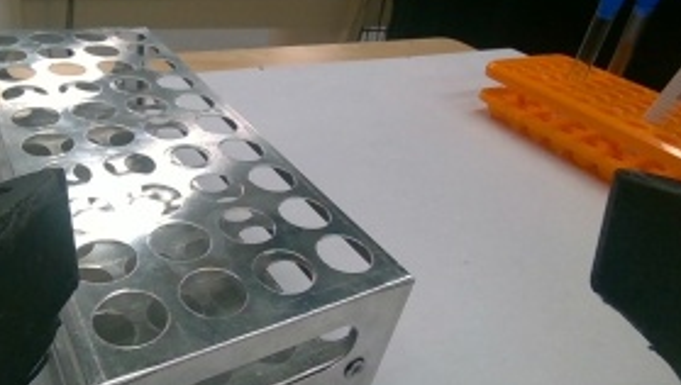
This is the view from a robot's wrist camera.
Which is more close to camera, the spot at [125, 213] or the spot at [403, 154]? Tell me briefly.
The closer one is the spot at [125, 213].
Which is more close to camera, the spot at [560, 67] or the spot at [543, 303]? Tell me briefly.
The closer one is the spot at [543, 303].
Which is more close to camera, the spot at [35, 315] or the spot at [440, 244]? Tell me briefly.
The closer one is the spot at [35, 315].
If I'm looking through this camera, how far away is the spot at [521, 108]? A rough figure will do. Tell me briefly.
Its depth is about 49 cm.
